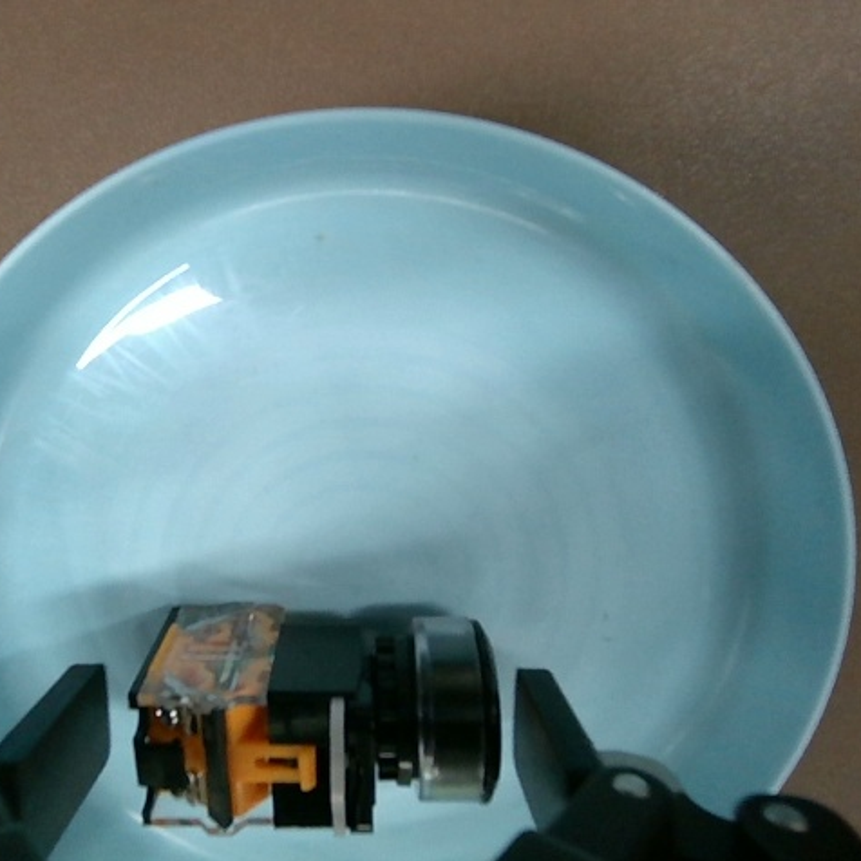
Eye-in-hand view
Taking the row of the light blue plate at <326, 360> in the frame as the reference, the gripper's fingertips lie below it.
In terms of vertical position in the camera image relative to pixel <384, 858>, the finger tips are further up.
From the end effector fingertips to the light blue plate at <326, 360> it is 8.3 cm.
